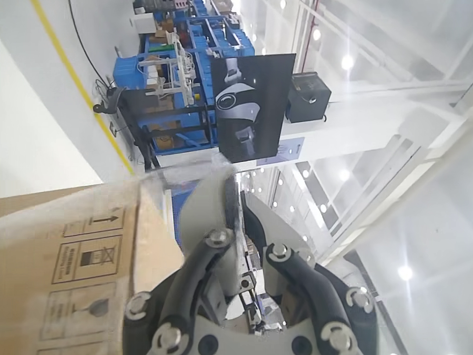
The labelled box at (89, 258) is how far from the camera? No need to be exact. The camera's distance to the labelled box at (89, 258) comes out to 165 millimetres.
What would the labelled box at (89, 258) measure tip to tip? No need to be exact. The actual length of the labelled box at (89, 258) is close to 49 millimetres.
